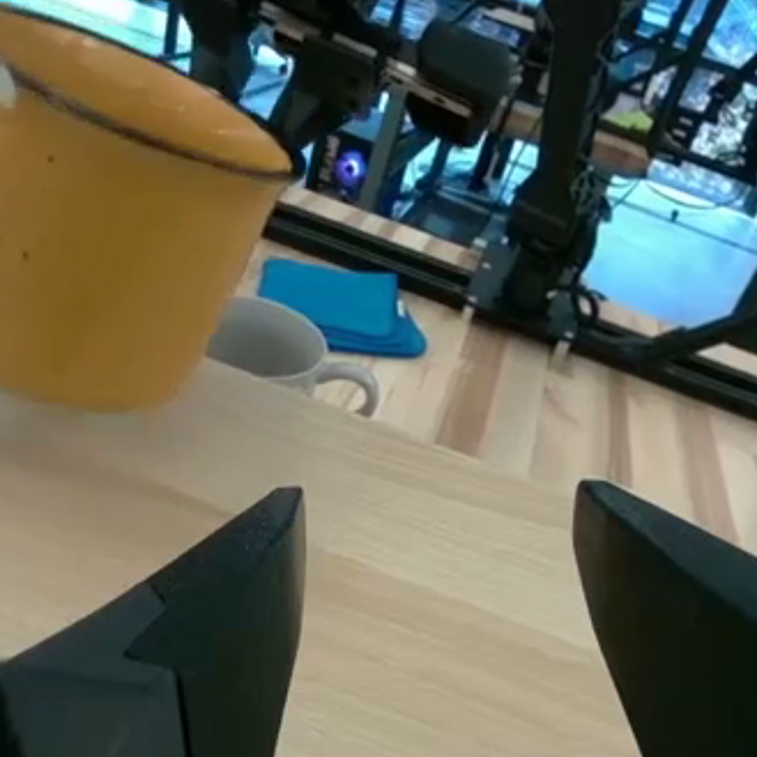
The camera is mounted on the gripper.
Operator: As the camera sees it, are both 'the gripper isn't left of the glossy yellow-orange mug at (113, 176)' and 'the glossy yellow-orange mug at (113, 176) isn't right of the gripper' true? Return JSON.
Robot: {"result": "yes"}
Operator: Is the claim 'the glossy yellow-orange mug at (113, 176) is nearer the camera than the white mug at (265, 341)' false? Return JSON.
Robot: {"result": "no"}
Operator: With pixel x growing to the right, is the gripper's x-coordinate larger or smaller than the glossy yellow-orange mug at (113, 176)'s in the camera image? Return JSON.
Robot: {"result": "larger"}
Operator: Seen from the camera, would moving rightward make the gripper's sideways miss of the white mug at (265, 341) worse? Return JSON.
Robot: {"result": "yes"}
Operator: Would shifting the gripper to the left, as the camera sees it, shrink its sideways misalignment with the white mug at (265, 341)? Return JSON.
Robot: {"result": "yes"}
